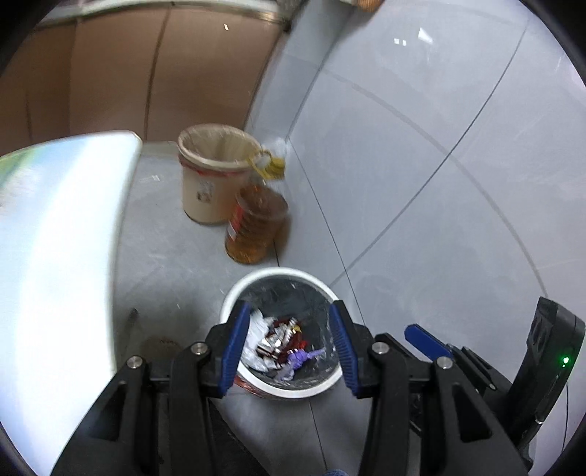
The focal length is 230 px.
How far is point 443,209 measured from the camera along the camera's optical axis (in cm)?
25.4

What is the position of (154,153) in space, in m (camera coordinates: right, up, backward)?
(-0.642, 0.442, -0.859)

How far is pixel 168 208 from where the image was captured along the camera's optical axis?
745 mm

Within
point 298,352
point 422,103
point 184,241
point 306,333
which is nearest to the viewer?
point 422,103

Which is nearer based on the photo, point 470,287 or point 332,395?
point 470,287

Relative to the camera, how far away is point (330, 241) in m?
0.508

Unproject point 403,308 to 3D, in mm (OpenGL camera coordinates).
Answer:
(177, -96, -308)

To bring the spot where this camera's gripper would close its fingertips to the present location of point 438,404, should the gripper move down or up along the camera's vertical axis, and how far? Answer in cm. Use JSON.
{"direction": "down", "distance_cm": 1.7}

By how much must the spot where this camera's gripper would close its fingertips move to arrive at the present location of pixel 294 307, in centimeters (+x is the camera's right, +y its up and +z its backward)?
(1.1, -10.3, -36.7)

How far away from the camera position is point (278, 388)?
0.295m

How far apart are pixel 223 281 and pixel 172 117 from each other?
730 millimetres

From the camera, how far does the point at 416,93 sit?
275 millimetres

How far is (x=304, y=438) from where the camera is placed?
44.1 centimetres

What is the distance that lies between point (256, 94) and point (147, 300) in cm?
85.6

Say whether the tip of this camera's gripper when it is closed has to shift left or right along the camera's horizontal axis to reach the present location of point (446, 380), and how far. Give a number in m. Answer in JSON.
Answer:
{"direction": "right", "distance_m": 0.055}

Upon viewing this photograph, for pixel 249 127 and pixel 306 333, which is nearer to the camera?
pixel 306 333

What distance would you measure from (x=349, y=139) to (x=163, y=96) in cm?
77.8

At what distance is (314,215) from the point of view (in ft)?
1.909

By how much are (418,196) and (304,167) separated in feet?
1.398

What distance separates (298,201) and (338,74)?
411mm

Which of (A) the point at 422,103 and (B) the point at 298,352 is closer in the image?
(A) the point at 422,103

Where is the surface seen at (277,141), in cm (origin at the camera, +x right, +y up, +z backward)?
(-4.4, 37.9, -74.7)

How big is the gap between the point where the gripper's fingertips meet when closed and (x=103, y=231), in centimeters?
16.6

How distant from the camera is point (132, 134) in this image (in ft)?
0.744

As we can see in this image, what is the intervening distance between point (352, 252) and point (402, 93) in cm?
33.3

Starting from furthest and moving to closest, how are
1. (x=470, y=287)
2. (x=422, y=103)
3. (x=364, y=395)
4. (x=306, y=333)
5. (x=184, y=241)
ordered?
(x=184, y=241)
(x=306, y=333)
(x=422, y=103)
(x=470, y=287)
(x=364, y=395)

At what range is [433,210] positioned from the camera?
0.271 meters
